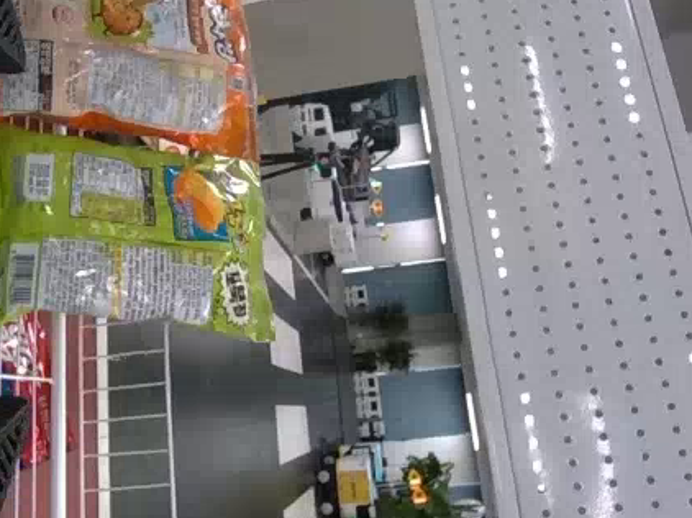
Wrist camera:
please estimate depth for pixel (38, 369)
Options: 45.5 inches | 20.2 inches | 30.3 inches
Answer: 20.2 inches
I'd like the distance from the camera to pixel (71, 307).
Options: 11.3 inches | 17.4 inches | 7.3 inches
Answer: 17.4 inches
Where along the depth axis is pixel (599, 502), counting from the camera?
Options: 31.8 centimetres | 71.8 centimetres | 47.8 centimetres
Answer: 47.8 centimetres
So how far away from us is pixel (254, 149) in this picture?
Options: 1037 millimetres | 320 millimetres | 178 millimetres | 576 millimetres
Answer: 576 millimetres
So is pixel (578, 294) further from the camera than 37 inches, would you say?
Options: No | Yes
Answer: No
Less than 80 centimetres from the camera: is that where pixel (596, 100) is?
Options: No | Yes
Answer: Yes
